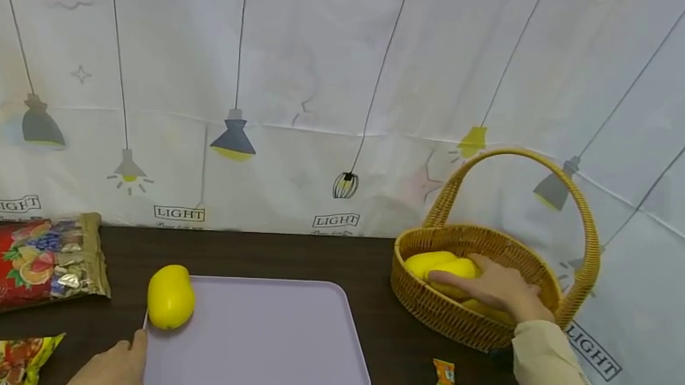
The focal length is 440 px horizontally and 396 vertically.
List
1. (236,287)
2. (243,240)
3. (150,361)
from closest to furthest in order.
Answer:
(150,361) → (236,287) → (243,240)

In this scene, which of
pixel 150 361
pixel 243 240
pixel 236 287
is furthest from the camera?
pixel 243 240

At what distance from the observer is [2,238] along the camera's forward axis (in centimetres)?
61.9

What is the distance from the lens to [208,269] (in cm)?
78.8

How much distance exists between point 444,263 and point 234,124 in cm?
39.9

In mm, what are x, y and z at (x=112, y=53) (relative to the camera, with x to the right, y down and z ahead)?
(-323, -218, 573)

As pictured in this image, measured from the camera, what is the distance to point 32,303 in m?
0.55

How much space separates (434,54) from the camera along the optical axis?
64.7 cm

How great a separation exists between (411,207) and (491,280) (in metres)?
0.25

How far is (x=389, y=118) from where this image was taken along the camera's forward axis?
698 mm

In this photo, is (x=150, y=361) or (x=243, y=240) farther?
(x=243, y=240)

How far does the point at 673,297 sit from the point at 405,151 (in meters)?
0.39

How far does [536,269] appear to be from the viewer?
76.8cm

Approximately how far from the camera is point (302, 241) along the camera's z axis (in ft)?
2.93

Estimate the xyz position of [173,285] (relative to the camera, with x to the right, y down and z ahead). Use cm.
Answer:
(-24.5, 15.1, 60.1)

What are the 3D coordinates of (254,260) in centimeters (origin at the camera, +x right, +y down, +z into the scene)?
(-17.4, 15.0, 84.4)

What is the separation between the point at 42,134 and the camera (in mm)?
625

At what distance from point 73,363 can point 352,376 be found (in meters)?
0.37

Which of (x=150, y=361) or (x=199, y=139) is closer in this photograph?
(x=150, y=361)

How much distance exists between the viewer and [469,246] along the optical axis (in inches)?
33.76

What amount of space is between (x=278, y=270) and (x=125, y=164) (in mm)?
360

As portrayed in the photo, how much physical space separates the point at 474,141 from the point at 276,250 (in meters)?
0.42
